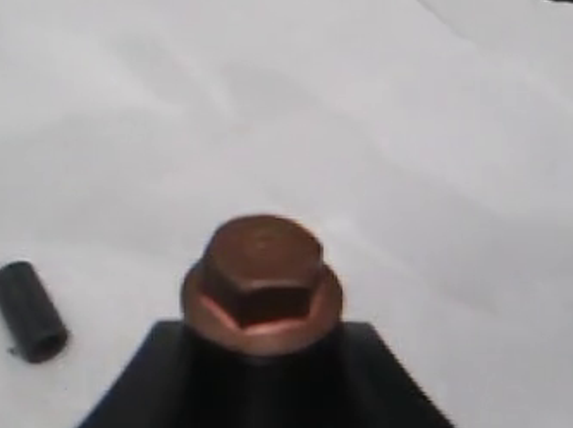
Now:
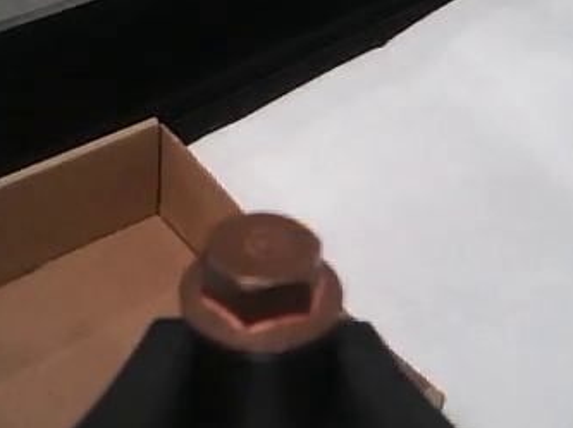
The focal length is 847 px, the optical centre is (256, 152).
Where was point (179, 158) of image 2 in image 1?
out of view
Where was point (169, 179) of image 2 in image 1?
out of view
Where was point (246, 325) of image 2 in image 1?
moved
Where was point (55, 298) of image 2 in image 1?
out of view
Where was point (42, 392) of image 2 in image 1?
out of view
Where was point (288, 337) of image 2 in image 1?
moved
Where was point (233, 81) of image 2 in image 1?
out of view
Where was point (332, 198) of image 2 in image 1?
out of view
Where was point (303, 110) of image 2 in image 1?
out of view
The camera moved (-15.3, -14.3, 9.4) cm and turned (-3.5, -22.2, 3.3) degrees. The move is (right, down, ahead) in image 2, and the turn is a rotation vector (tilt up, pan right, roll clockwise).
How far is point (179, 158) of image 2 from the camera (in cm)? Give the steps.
Match in image 1: out of view, so can't triangulate
Depth by eye: about 31.7 cm
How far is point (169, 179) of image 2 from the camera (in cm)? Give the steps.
Match in image 1: out of view, so can't triangulate
Depth by eye: about 32.7 cm
